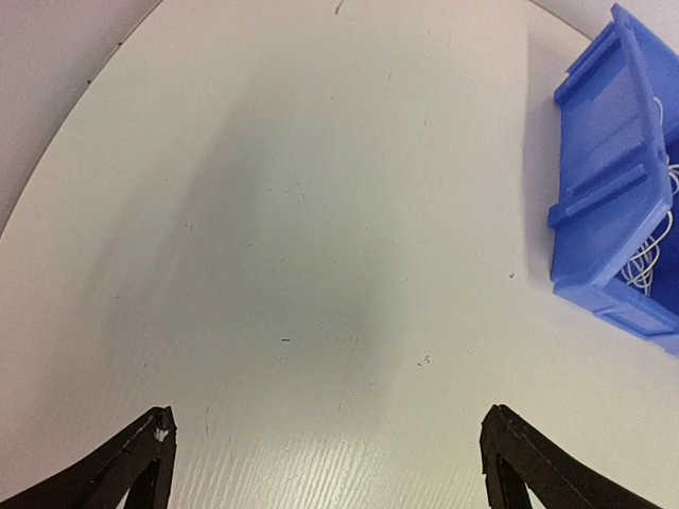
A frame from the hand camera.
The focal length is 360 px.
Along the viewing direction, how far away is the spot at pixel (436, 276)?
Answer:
About 0.22 m.
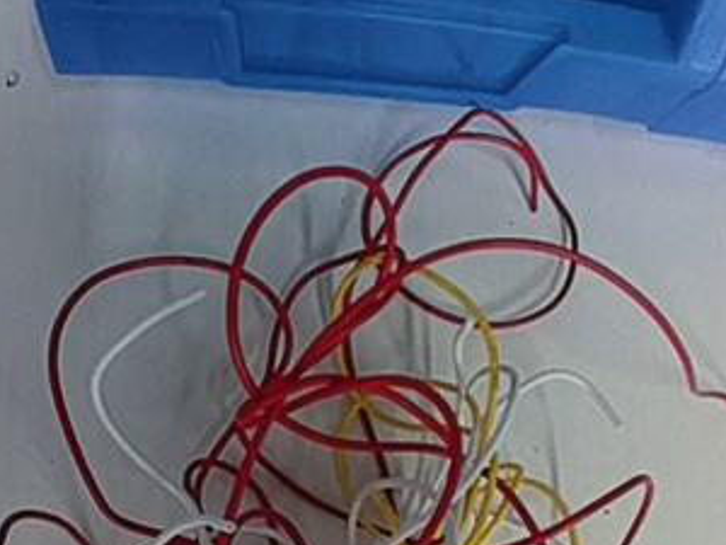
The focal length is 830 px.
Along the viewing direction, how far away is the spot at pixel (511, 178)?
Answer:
About 0.23 m.
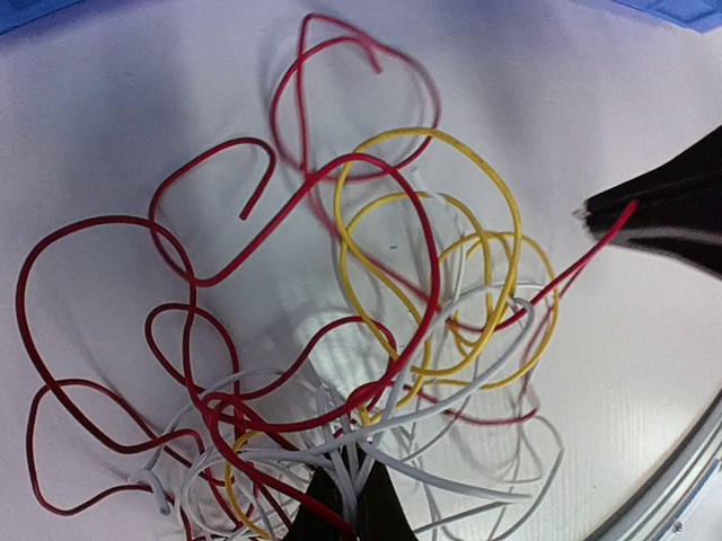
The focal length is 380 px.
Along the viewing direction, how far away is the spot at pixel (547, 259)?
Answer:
About 0.15 m.
